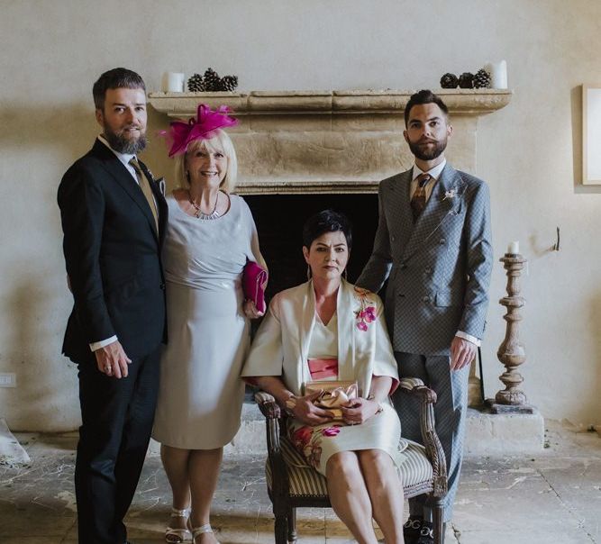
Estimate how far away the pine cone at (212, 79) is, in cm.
347.7
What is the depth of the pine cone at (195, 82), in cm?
349.0
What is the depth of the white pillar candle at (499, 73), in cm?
342.4
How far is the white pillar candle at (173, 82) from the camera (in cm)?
345.9
